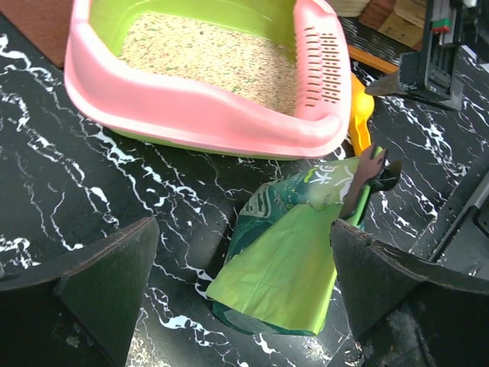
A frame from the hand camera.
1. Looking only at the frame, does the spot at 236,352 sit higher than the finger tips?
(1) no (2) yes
1
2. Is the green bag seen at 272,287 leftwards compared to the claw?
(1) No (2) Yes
1
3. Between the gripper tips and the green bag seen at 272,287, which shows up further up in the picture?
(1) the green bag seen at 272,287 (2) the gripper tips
2
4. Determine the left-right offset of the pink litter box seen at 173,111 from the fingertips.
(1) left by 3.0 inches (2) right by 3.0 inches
1
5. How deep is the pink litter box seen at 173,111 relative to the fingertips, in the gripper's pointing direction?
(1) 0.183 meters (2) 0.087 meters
1
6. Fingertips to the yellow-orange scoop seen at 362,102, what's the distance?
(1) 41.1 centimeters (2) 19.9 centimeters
1
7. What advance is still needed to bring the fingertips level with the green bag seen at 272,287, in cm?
0.6 centimeters
